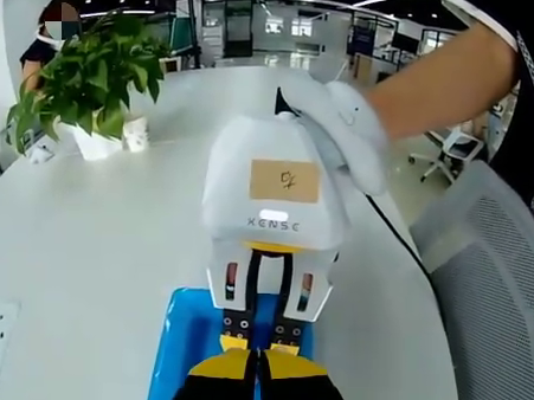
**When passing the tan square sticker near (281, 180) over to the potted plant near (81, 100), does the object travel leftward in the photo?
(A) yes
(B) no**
A

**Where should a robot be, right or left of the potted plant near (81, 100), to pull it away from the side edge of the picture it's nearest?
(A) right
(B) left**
A

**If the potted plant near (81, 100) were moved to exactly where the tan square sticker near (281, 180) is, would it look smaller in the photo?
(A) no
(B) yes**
A

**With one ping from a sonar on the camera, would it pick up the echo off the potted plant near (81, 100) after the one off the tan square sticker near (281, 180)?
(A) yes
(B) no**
A

